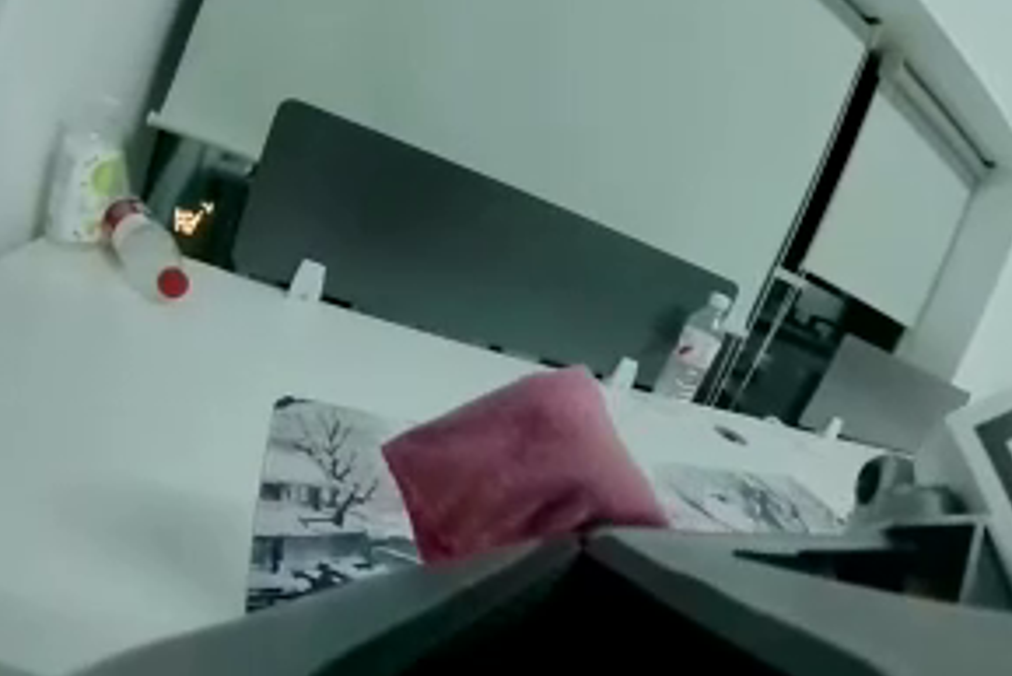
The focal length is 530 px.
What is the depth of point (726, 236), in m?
1.167
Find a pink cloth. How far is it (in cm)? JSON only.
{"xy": [520, 464], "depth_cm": 17.2}
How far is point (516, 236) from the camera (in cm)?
76.7
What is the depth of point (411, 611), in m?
0.071
